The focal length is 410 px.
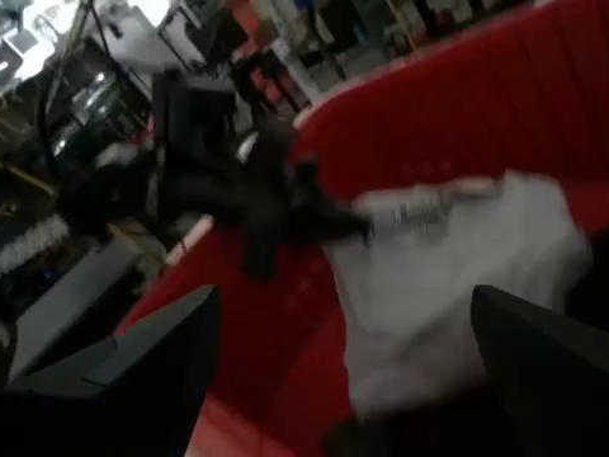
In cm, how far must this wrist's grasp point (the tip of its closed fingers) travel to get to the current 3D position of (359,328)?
22.4

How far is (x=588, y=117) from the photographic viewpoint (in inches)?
15.24

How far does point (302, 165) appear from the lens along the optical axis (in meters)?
0.43

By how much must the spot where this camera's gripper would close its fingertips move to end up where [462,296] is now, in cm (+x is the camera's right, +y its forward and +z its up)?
(9.5, 17.2, -2.7)

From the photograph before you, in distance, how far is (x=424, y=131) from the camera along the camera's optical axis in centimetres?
51.3

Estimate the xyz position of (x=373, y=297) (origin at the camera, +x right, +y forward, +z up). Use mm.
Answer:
(54, 325, -54)

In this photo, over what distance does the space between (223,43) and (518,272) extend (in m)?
3.98

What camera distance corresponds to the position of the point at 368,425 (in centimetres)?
34.7

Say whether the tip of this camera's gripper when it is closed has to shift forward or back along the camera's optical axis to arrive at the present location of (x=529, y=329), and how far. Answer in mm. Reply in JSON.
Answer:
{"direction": "back", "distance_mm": 27}

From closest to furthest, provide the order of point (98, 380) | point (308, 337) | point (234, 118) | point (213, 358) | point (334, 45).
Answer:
point (98, 380)
point (213, 358)
point (234, 118)
point (308, 337)
point (334, 45)

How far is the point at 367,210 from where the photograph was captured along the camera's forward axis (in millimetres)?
376

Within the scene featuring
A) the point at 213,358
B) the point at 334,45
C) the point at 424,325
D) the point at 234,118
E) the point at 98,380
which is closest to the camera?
the point at 98,380

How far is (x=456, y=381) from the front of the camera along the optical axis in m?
0.29

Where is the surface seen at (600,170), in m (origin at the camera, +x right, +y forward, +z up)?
(0.301, 0.415, 0.059)

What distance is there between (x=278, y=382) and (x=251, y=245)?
0.872 feet

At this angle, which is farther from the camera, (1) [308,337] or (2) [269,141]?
(1) [308,337]

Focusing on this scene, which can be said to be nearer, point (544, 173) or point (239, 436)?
point (239, 436)

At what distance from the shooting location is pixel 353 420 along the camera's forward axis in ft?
1.20

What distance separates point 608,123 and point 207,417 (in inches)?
16.54

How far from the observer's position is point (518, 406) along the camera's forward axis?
0.289 ft

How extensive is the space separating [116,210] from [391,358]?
0.27 metres

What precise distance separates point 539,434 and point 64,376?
87 millimetres

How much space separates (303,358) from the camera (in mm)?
527

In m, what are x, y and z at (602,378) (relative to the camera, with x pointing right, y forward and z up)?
(0.047, 0.065, -0.024)

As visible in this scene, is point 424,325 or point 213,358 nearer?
point 213,358

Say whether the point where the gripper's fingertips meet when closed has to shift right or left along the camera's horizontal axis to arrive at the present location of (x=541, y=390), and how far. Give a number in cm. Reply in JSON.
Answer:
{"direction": "right", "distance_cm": 3.4}
